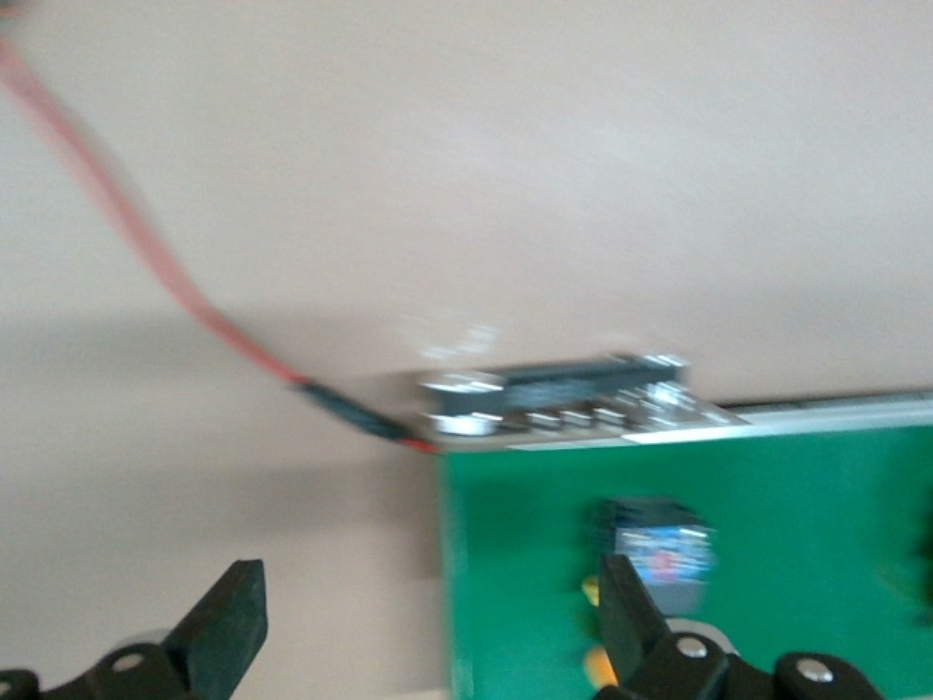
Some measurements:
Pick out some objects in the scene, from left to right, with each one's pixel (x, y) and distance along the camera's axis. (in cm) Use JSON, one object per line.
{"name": "red cable", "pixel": [40, 105], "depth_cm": 24.2}
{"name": "green board", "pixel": [820, 537], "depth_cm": 25.7}

